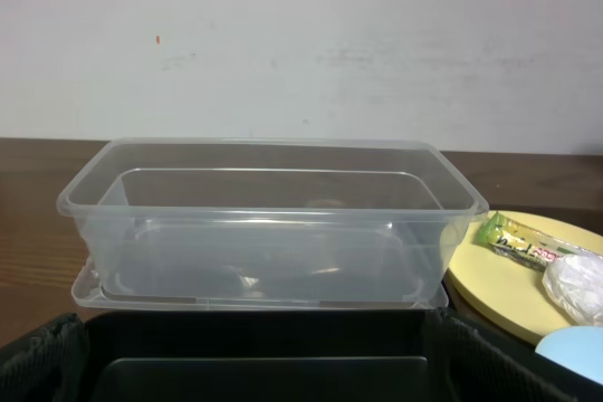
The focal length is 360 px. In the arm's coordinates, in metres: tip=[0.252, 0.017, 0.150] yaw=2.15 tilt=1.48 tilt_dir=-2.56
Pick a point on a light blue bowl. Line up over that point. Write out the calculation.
Light blue bowl: pixel (573, 346)
Spot straight below the gripper: below the picture
Gap right in the picture ~ 0.206 m
Gap up in the picture ~ 0.083 m
Picture right, in the arm's axes = (cos(yaw), sin(yaw)) = (cos(2.15), sin(2.15)) = (-0.547, 0.837)
Picture up, in the arm's axes = (-sin(yaw), cos(yaw)) = (-0.837, -0.547)
Move = gap right * picture right + gap up * picture up = 0.206 * (-0.547, 0.837) + 0.083 * (-0.837, -0.547) = (-0.182, 0.127) m
Goal = tip + move = (0.252, 0.017) + (-0.182, 0.127) = (0.070, 0.144) m
Distance to move = sqrt((-0.182)**2 + 0.127**2) = 0.222 m
Lined up to begin with (within 0.02 m)? 0.222 >= 0.02, so no
